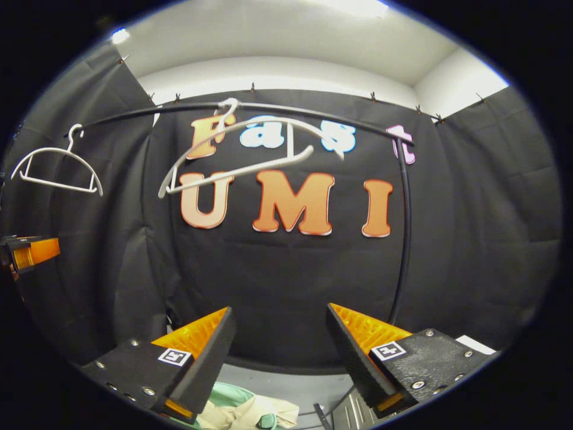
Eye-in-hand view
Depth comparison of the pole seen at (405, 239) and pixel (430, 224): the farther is pixel (430, 224).
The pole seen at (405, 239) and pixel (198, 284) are 1.030 meters apart.
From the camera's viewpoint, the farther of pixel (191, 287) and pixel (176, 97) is pixel (176, 97).
